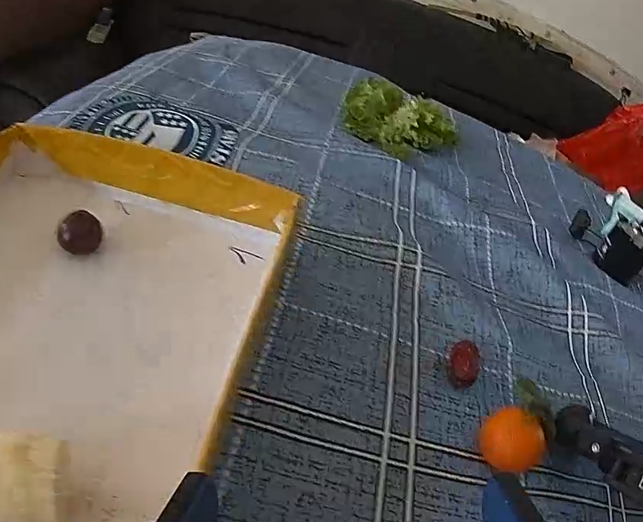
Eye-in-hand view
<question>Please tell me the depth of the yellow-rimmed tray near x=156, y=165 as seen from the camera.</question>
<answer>Roughly 29.9 centimeters from the viewpoint.</answer>
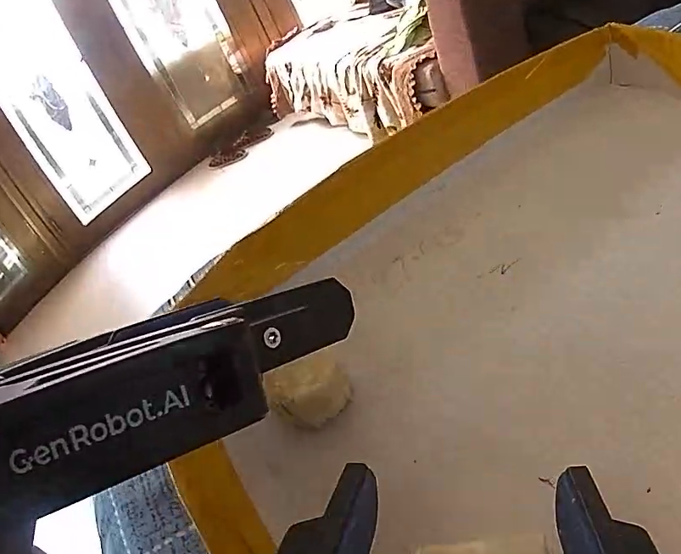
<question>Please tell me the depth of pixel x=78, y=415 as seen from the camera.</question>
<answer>Roughly 7.7 centimeters from the viewpoint.</answer>
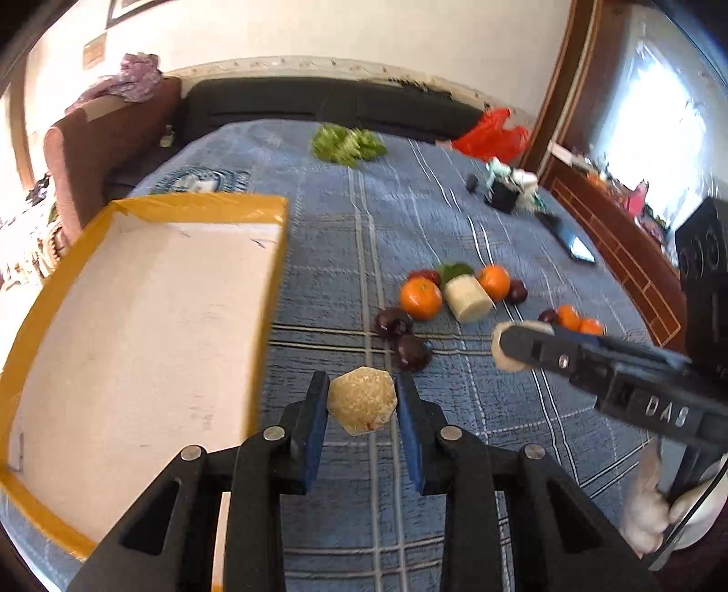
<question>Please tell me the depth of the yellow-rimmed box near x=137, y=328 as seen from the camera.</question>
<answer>Roughly 17.2 centimeters from the viewpoint.</answer>
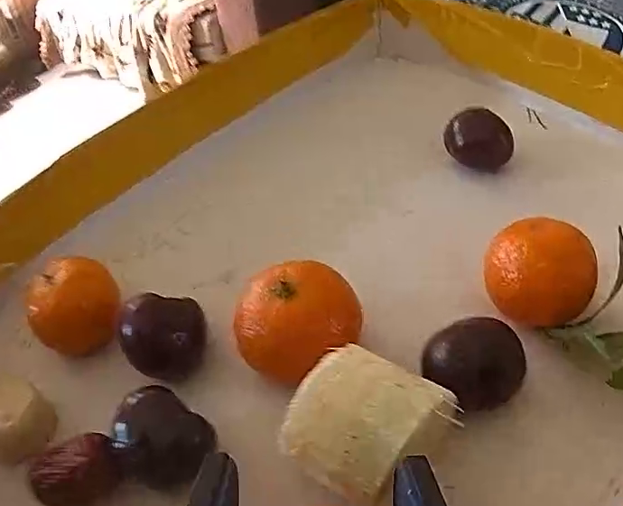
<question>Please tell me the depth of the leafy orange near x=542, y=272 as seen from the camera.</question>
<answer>Roughly 15.4 centimeters from the viewpoint.</answer>
